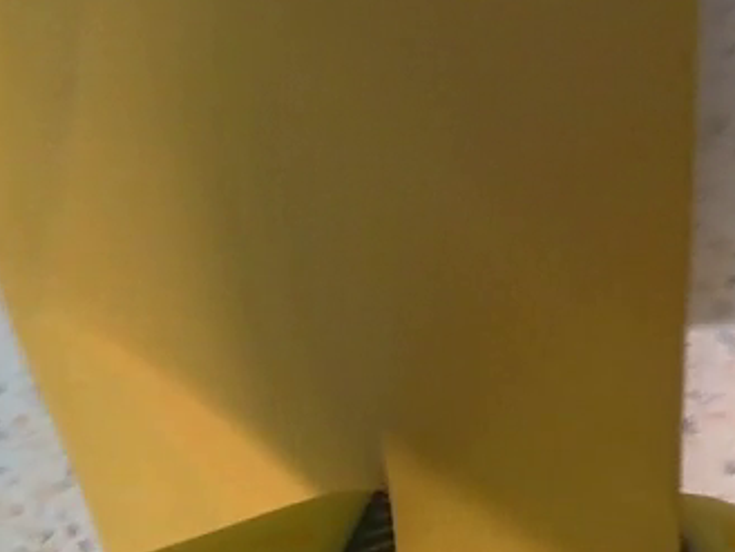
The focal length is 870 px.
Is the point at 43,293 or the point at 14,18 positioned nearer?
the point at 14,18

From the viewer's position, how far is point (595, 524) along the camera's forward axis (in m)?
0.121

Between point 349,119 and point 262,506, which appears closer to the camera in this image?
point 349,119

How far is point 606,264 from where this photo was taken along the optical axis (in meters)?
0.103

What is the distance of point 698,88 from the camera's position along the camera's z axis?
9.1 cm

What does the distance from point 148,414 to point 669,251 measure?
0.255ft

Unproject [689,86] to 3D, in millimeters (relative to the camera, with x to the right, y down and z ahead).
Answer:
(35, -21, 91)

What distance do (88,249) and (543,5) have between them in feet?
0.223

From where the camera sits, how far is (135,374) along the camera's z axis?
0.426 ft

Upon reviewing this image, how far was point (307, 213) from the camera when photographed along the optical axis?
11.0 cm

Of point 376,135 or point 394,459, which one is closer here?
point 376,135

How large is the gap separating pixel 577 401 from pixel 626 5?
5.1cm

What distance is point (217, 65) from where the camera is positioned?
103mm

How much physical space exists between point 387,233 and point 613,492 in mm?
48

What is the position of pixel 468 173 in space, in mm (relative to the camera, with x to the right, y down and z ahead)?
(12, -12, 101)

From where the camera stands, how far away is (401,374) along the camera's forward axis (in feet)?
0.384

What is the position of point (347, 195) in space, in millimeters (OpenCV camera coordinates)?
(-2, -10, 107)

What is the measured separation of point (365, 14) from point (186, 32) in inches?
0.83

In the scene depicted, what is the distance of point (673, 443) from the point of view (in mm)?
114

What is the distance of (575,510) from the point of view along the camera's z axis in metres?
0.120

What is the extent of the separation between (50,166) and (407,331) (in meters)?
0.050
